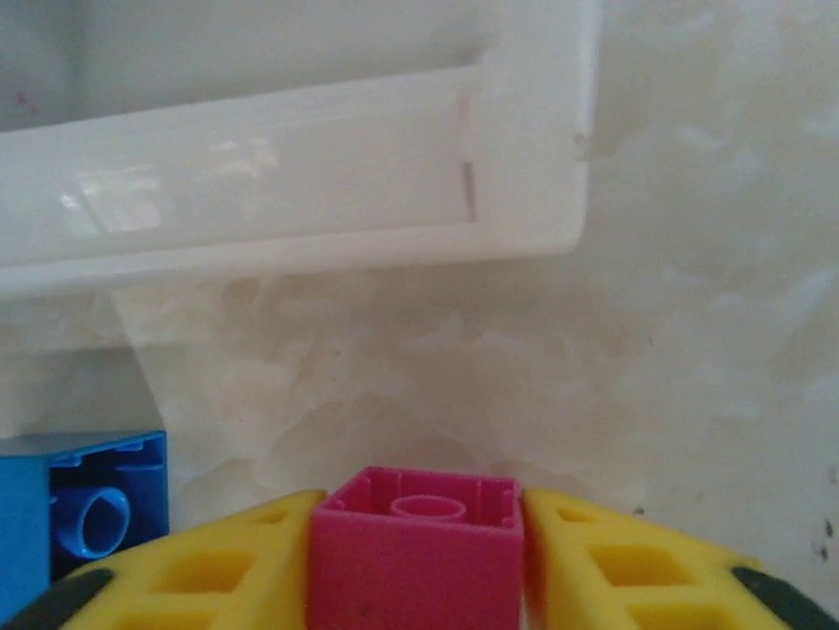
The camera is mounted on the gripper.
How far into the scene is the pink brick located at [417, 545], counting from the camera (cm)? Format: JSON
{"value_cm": 7.5}
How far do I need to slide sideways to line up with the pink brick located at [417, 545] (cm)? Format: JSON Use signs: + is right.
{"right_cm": -0.1}
